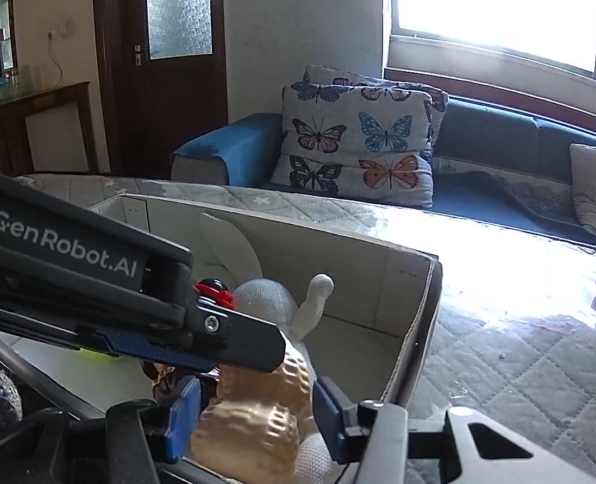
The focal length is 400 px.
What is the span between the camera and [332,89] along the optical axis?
4.918 feet

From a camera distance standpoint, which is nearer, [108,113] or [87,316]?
[87,316]

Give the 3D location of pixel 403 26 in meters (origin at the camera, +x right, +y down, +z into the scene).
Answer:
(0.675, -1.344, 2.188)

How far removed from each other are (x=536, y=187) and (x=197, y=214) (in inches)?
65.65

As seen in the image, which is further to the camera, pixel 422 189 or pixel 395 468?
pixel 422 189

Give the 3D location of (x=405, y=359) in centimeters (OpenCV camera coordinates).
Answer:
(4.7, 4.9, 16.4)

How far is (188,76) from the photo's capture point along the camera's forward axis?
2135mm

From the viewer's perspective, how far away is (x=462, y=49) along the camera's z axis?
200.0cm

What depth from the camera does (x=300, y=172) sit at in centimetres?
146.8

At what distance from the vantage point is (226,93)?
76.31 inches

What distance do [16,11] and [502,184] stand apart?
3.111m

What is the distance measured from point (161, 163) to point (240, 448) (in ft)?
8.218

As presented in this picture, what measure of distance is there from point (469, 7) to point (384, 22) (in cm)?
89.1

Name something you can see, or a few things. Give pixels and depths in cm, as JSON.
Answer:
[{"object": "dark door", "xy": [169, 21], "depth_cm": 212.7}]

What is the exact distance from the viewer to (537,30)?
1917 mm

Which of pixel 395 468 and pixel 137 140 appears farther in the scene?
pixel 137 140

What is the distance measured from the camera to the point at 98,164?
2312 mm

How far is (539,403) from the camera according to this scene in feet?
0.728
